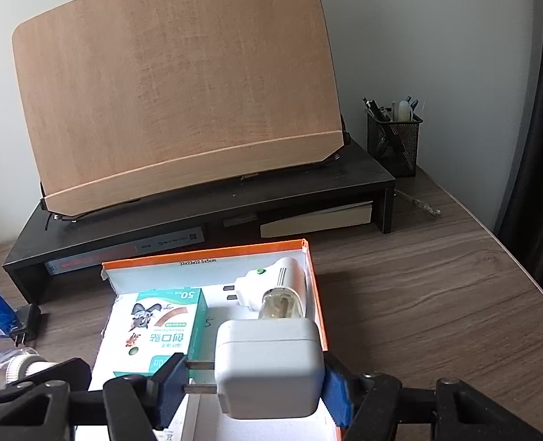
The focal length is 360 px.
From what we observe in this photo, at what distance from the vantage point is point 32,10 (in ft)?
1.249

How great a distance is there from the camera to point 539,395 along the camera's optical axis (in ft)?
0.742

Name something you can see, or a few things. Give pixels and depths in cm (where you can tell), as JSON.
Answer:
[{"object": "box", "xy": [315, 298], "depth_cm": 30.0}, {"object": "mesh pen cup", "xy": [394, 135]}, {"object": "white plug adapter", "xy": [269, 372], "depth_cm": 10.5}]

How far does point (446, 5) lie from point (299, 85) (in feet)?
1.187

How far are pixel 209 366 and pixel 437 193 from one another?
1.606ft

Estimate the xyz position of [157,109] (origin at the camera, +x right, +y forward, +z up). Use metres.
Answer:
(-0.131, 0.395, 0.134)

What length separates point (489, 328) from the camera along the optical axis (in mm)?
299

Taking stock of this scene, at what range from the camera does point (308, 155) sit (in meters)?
0.426

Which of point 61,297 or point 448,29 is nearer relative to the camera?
point 61,297

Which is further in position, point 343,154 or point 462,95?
point 462,95

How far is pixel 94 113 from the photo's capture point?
1.254ft

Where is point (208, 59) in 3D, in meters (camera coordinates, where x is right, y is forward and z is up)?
(-0.070, 0.387, 0.192)

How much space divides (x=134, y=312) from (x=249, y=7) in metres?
0.366

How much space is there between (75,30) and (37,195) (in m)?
0.315

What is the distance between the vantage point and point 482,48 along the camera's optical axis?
1.775ft

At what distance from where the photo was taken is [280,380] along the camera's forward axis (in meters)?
0.106

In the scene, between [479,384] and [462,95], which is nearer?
[479,384]

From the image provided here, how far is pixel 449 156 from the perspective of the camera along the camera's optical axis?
66.3 centimetres
